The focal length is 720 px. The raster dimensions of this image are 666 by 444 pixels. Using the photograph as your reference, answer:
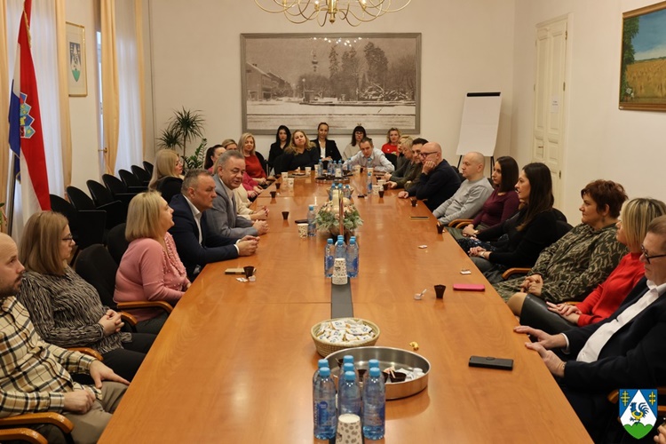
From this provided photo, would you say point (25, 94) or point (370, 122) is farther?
point (370, 122)

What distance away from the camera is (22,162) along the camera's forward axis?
6.12m

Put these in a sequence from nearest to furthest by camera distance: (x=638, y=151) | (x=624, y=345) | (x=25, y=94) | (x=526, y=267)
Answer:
(x=624, y=345) → (x=526, y=267) → (x=25, y=94) → (x=638, y=151)

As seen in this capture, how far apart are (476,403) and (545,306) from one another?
1874 mm

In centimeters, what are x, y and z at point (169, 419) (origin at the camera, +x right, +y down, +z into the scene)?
(-51, 62, 226)

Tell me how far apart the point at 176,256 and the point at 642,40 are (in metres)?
5.22

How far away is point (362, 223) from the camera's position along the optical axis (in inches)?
213

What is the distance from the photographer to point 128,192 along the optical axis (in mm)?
8625

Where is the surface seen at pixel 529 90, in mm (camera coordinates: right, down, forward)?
(3033, -2033, 11109)

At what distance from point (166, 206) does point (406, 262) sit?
4.78 feet

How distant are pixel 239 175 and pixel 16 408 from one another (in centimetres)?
323

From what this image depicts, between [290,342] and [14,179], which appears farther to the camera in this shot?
[14,179]

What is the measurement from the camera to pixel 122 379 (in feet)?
10.4

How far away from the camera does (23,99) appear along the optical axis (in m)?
6.11

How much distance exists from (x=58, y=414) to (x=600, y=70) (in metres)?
7.40

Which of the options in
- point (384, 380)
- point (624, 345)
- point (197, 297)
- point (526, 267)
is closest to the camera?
point (384, 380)

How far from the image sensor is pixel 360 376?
234 cm

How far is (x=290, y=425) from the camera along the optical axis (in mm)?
2207

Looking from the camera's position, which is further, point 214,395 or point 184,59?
point 184,59

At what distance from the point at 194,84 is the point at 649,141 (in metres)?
7.65

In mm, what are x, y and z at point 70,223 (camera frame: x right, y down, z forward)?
(-2227, 11, 6113)

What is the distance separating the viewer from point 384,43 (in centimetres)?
1212

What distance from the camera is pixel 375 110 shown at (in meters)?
12.3
